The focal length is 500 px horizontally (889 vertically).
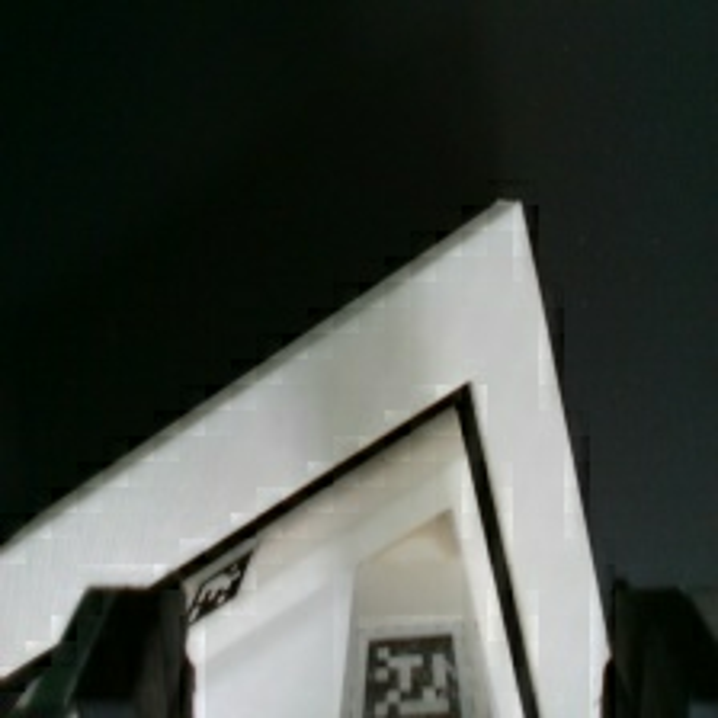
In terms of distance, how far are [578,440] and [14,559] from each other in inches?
6.68

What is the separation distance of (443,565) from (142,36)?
125 mm

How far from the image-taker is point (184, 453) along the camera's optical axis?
14.0cm

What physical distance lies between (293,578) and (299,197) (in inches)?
2.55

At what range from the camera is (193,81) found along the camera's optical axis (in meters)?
0.155

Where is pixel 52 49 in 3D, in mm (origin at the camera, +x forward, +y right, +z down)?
(157, -96, -53)

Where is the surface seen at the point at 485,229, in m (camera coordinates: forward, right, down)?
(0.129, 0.031, -0.018)

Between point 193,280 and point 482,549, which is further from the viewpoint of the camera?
point 193,280

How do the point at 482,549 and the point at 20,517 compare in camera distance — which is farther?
the point at 20,517

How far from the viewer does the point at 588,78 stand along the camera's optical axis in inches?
5.83

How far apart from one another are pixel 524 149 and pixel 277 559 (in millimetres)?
100

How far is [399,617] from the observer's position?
0.122 meters

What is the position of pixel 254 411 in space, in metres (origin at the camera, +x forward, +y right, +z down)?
(0.137, -0.030, 0.009)

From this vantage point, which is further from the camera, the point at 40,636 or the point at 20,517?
the point at 20,517

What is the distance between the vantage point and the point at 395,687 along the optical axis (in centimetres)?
10.7

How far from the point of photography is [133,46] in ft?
0.509

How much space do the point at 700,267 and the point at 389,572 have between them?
0.106 meters

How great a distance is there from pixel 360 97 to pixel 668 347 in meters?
0.103

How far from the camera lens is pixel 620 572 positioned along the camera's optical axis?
0.533 ft

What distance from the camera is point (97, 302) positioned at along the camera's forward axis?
16.4 cm

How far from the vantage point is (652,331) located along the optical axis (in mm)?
154
